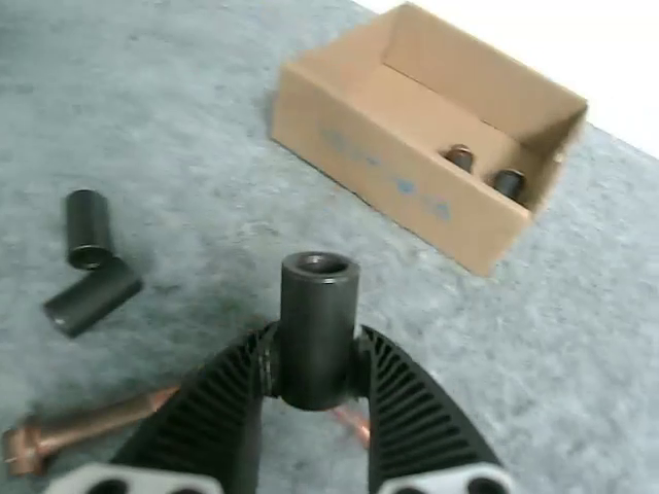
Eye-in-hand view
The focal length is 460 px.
Camera distance of the sleeve seen at (319, 327)? Reply in plain English.
Answer:
The sleeve seen at (319, 327) sits about 10.8 cm away.
Of the two, point (631, 292) and point (184, 399), which is closest to the camera? Reply in plain English.
Answer:
Going with point (184, 399).
Judging from the image, how far is point (593, 266) from the sleeve seen at (319, 327)? Reply in plain English.
Answer:
They're about 24.0 cm apart.
Looking at this photo, what's the depth of point (449, 167)? Reply in plain English.
Answer:
About 22.9 cm from the camera.
From where this photo was taken, how far away is point (593, 266)? Reply in plain English.
Answer:
Roughly 28.7 cm from the viewpoint.
Tell me how far into the scene point (262, 351) sits, measured from the camera. Reply in plain English.
Answer:
I'd estimate 11.0 cm.
